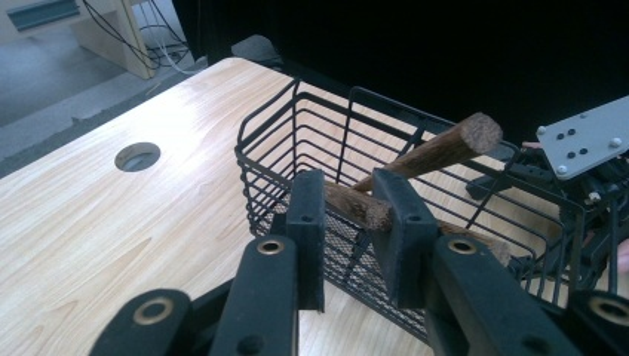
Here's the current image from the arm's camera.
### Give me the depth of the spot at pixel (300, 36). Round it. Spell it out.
one hundred thirty-eight centimetres

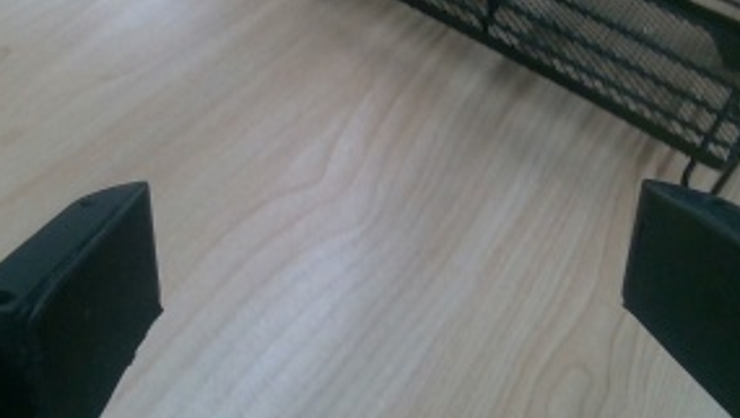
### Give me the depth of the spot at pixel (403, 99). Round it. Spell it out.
twenty-six centimetres

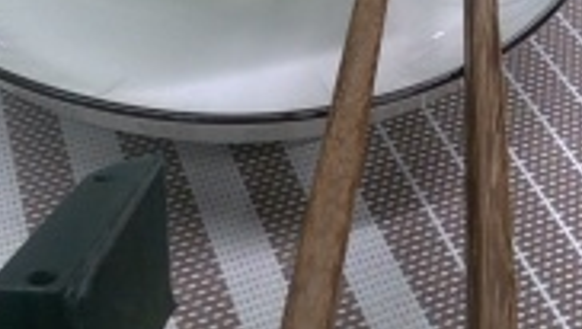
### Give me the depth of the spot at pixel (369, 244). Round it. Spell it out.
fourteen centimetres

